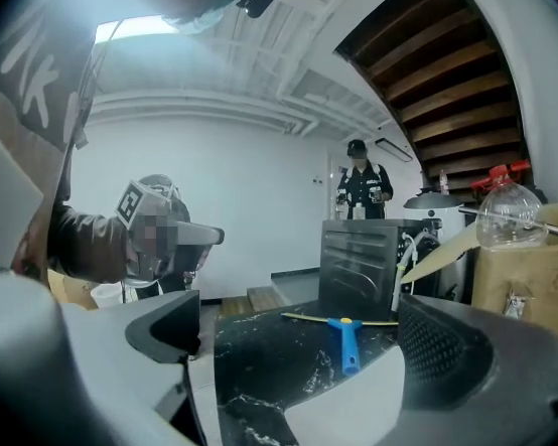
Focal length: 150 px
Input: How far is the surface at 278,101 from me, looking through this camera?
Output: 1.661 m
Input: So is the squeegee @ 346,334 further from the camera than 0.11 m, would you say?
Output: Yes
Input: How much more distant than the surface at 170,212 is the surface at 335,146?
Output: 2.262 m
Input: Is the camera closer to the surface at 236,292 than to the surface at 359,263?
Output: No
Input: What's the camera's distance to the surface at 213,157?
Output: 1.823 m
Input: Q: distance between the surface at 213,157 and the squeegee @ 346,334?
Output: 2.151 m
Input: Is the surface at 201,251 more distant from the camera than 0.1 m?
Output: Yes
